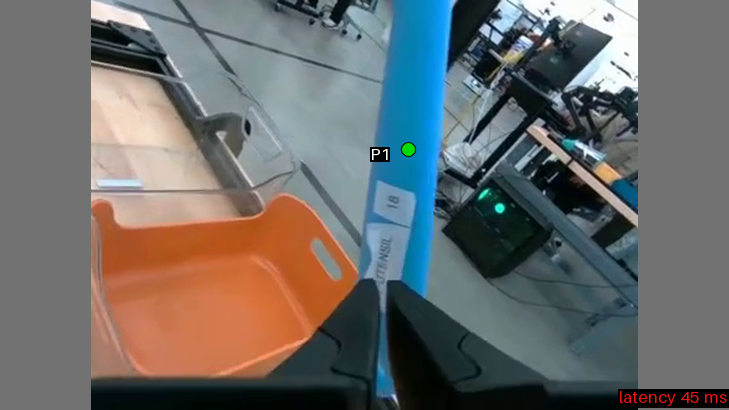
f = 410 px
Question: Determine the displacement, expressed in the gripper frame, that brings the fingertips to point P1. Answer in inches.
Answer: right by 0.2, up by 1.6, back by 0.2

